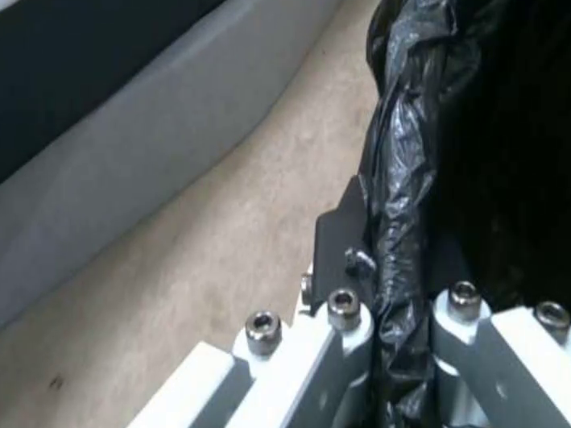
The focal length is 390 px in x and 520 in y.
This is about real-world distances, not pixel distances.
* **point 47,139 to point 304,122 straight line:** 41.3 centimeters
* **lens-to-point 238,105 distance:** 72.2 centimeters
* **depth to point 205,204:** 68.3 centimeters
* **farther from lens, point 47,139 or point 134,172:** point 134,172
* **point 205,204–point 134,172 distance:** 11.5 centimeters
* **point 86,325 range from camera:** 59.0 centimeters
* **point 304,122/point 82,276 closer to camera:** point 82,276
